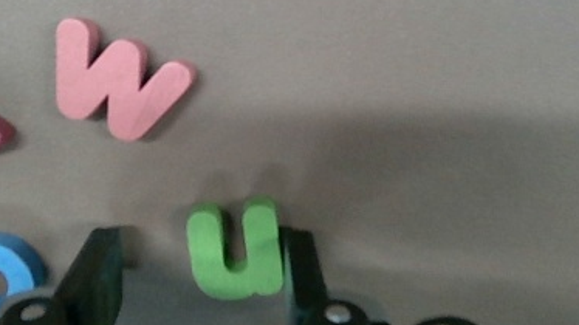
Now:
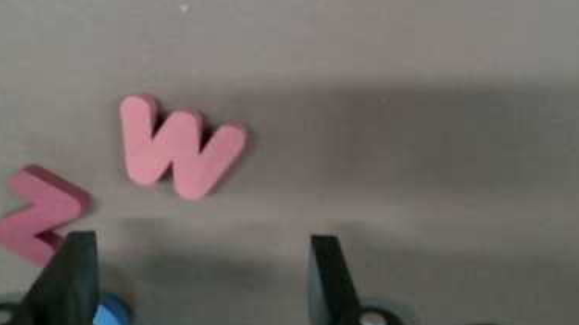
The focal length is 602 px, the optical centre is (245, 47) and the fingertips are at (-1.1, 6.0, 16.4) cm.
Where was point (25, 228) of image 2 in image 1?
out of view
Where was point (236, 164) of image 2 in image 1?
[179, 106]
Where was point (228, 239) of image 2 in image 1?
[163, 189]
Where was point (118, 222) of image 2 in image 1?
[42, 160]
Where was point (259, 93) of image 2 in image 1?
[213, 29]
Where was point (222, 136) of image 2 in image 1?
[166, 74]
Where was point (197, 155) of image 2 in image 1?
[136, 91]
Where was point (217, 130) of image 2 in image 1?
[161, 67]
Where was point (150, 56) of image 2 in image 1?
out of view
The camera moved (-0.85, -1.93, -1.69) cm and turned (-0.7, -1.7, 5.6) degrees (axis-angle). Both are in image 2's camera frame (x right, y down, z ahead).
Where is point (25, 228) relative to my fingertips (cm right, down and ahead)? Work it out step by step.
Same point in image 1: out of view, so can't triangulate
Depth by eye ≈ 17.5 cm
Right of the camera = (x − centre x) × depth ÷ focal length = (25 − 245) × 17.5 ÷ 602 = -6.4 cm
Down from the camera = (y − centre y) × depth ÷ focal length = (228 − 47) × 17.5 ÷ 602 = 5.3 cm
From the fingertips = (right, down, depth) − fingertips = (-6.4, 5.3, 17.5) − (-1.1, 6.0, 16.4) = (-5.3, -0.7, 1.1) cm
Between the fingers? no
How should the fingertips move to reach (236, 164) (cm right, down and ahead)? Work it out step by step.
Same point in image 1: (179, 106)
Lens distortion: small
Corrected for the turn = (179, 106) rotated by (0.7, 1.7, -5.6) degrees = (203, 104)
Parallax in y = 104 − 164 = -60 px
Pixels from centre = 104 − 47 = 57 px
Depth = (focal length × move down − pixels from centre × move ahead) ÷ parallax = (602 × (-1.93) − 57 × (-1.69)) ÷ (-60) = (-1161.86 − (-96.33)) ÷ (-60) = -1065.53 ÷ (-60) = 17.8 cm
Right of the camera = (x − centre x) × depth ÷ focal length = (236 − 245) × 17.8 ÷ 602 = -0.3 cm
Down from the camera = (y − centre y) × depth ÷ focal length = (164 − 47) × 17.8 ÷ 602 = 3.5 cm
From the fingertips = (right, down, depth) − fingertips = (-0.3, 3.5, 17.8) − (-1.1, 6.0, 16.4) = (0.8, -2.5, 1.4) cm
Between the fingers? no
